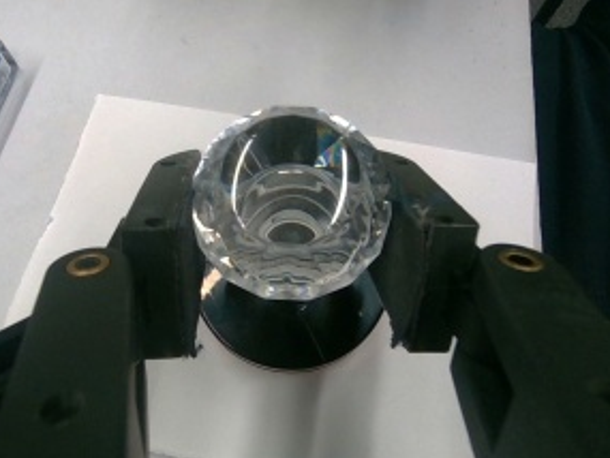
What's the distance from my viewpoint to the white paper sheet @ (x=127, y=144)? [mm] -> 151
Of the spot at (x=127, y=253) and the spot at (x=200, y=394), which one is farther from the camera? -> spot at (x=200, y=394)
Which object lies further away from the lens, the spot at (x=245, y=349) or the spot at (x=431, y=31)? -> spot at (x=431, y=31)
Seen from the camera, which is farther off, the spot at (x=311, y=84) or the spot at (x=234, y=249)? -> spot at (x=311, y=84)
